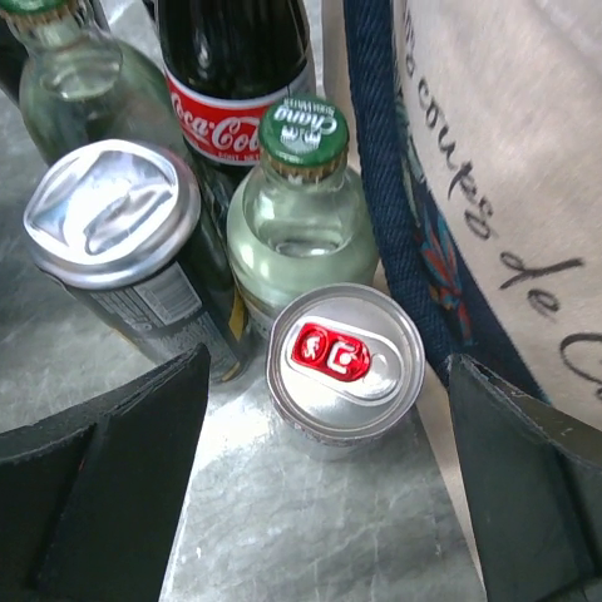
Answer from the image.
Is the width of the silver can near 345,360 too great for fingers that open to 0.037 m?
yes
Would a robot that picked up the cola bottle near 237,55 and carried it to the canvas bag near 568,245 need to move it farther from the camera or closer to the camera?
closer
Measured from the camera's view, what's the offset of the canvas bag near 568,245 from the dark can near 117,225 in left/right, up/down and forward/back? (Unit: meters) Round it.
right 0.12, down 0.01, back 0.05
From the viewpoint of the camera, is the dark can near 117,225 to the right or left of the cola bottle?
left
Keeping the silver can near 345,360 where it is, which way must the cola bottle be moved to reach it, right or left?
right
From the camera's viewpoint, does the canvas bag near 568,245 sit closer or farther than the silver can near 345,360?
closer
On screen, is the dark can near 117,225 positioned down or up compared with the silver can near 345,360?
up
